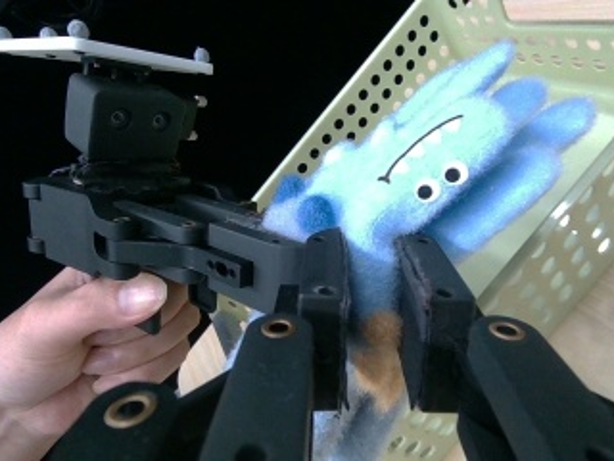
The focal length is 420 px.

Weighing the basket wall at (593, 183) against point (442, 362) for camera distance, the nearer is point (442, 362).
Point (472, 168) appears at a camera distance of 8.5 cm.
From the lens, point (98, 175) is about 18.3 cm away.
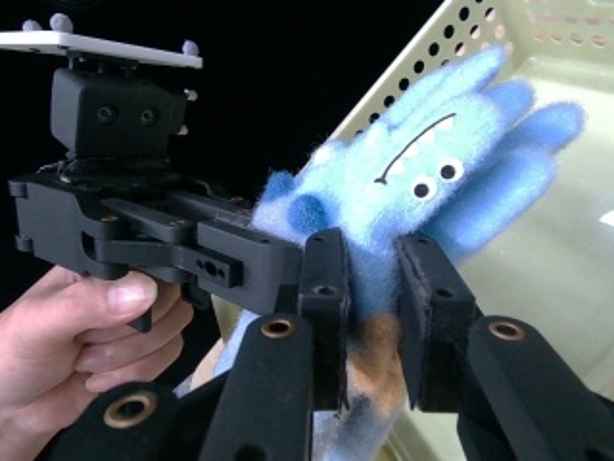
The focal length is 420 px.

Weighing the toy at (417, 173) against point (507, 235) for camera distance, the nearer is the toy at (417, 173).
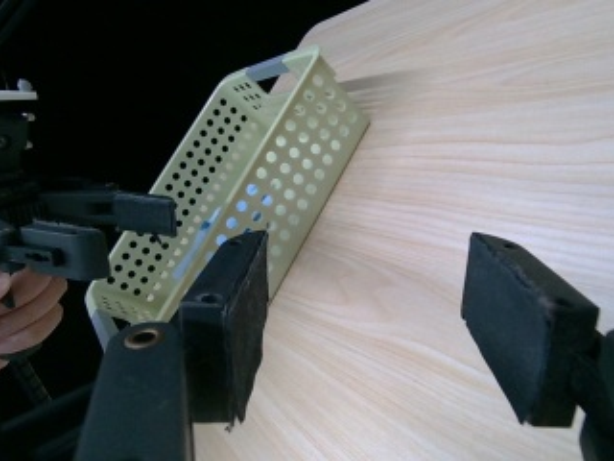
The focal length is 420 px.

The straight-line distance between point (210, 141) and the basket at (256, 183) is 20.4 cm.
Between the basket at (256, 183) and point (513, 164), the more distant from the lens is the basket at (256, 183).
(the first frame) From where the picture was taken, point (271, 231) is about 13.9 cm away.
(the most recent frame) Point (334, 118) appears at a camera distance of 35.7 cm.
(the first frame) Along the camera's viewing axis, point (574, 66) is 26.4 cm out.
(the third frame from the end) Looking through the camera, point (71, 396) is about 20.1 cm away.
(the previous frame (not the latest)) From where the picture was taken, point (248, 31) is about 74.0 cm away.
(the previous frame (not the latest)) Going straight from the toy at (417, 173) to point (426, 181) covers 0.3 cm.
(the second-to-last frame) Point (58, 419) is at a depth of 20.4 cm.
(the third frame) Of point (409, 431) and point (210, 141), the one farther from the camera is point (210, 141).
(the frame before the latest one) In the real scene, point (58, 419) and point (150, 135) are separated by 14.3 cm, point to point.
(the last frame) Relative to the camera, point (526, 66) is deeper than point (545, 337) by 21.2 cm.
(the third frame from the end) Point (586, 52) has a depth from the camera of 25.0 cm.
